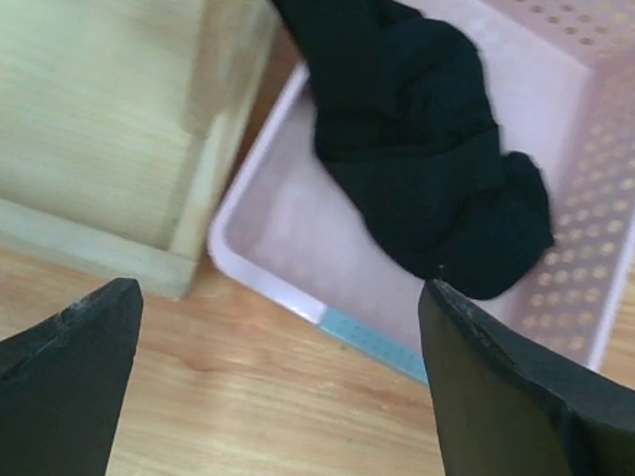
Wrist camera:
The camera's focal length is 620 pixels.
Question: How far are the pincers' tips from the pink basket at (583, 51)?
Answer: ~39.8 cm

